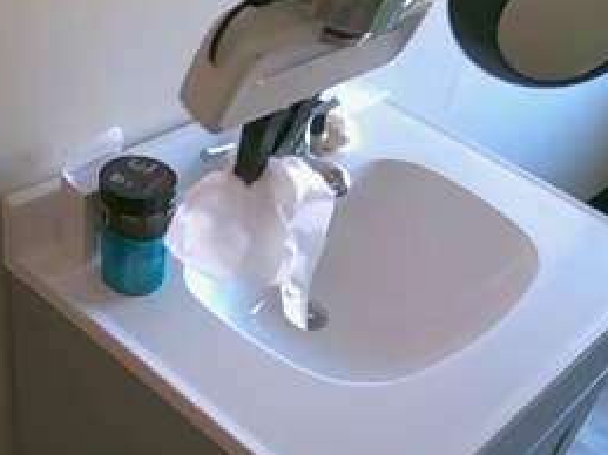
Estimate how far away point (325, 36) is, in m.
0.588
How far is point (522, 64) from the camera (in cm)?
47.3
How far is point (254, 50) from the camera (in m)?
0.548
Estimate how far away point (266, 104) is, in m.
0.611
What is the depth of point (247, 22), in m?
0.545
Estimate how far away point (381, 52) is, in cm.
67.3
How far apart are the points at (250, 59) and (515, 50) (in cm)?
15.8
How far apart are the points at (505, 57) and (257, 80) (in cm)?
16.3
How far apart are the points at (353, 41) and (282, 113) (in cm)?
8.2
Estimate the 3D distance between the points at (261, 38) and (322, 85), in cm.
10.9
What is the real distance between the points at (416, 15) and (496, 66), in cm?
19.2
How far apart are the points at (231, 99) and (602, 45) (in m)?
0.215
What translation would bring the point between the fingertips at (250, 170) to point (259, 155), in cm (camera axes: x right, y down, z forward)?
0.7, -0.5, -3.4
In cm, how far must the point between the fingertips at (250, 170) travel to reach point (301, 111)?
7.2
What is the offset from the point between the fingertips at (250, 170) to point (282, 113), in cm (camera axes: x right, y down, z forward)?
2.2, -2.8, -7.1
